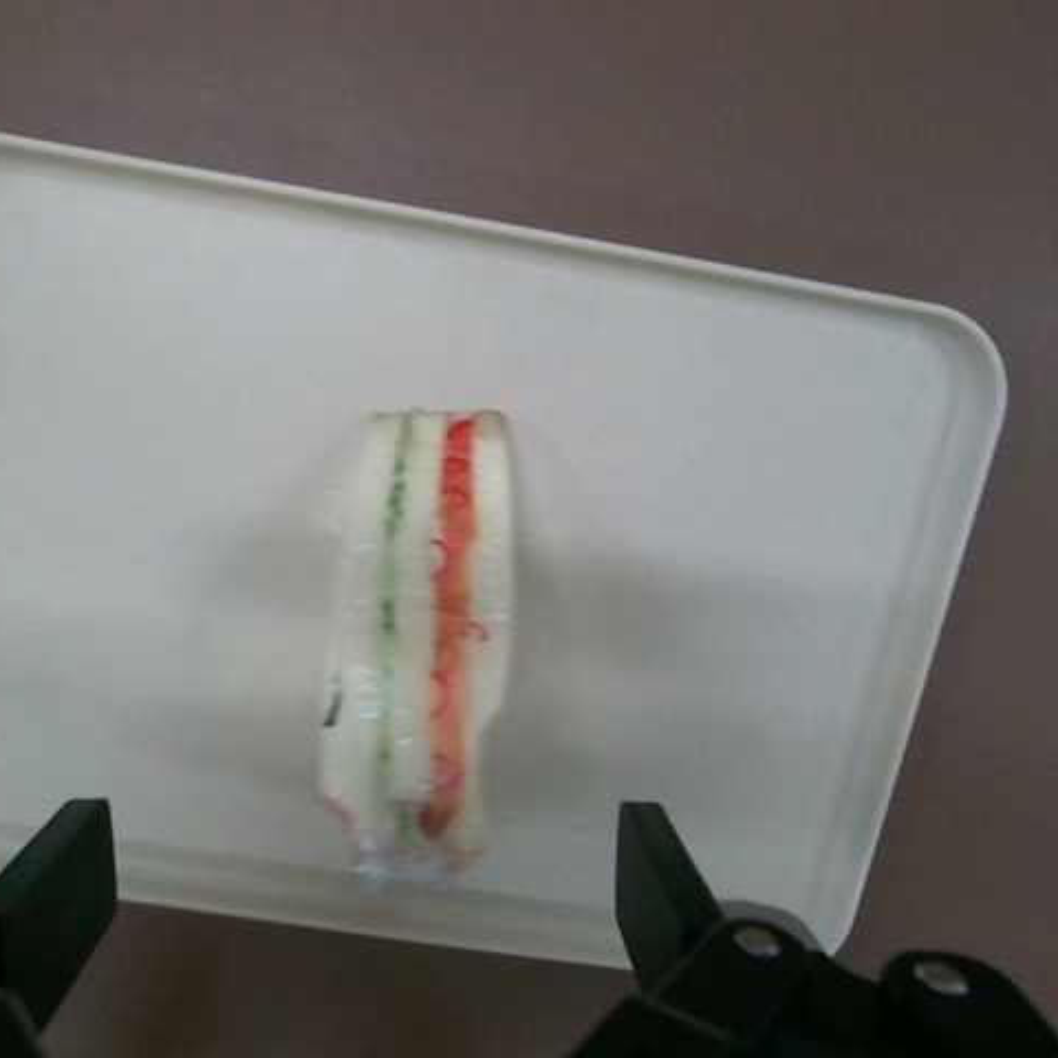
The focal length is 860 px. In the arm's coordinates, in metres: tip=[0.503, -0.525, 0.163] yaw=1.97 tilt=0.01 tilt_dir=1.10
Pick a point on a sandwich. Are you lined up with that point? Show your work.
Sandwich: pixel (419, 640)
Going straight down, the gripper lands at: (390, 666)
Offset right in the picture ≈ 0.008 m
Offset up in the picture ≈ 0.006 m
Picture right, in the arm's axes = (cos(yaw), sin(yaw)) = (cos(1.97), sin(1.97)) = (-0.389, 0.921)
Picture up, in the arm's axes = (-sin(yaw), cos(yaw)) = (-0.921, -0.389)
Move = offset right · picture right + offset up · picture up = 0.008 · (-0.389, 0.921) + 0.006 · (-0.921, -0.389) = (-0.009, 0.005) m
Goal = tip + move = (0.503, -0.525) + (-0.009, 0.005) = (0.494, -0.520) m
Distance to move = √((-0.009)² + 0.005²) = 0.010 m
Lined up (within 0.02 m)? 0.010 < 0.02, so yes
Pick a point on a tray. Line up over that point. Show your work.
Tray: pixel (80, 397)
Going straight down, the gripper lands at: (390, 666)
Offset right in the picture ≈ -0.110 m
Offset up in the picture ≈ 0.079 m
Picture right, in the arm's axes = (cos(yaw), sin(yaw)) = (cos(1.97), sin(1.97)) = (-0.389, 0.921)
Picture up, in the arm's axes = (-sin(yaw), cos(yaw)) = (-0.921, -0.389)
Move = offset right · picture right + offset up · picture up = -0.110 · (-0.389, 0.921) + 0.079 · (-0.921, -0.389) = (-0.030, -0.132) m
Goal = tip + move = (0.503, -0.525) + (-0.030, -0.132) = (0.473, -0.657) m
Distance to move = √((-0.030)² + (-0.132)²) = 0.135 m
Lined up before the move (within 0.02 m)? 0.135 ≥ 0.02, so no
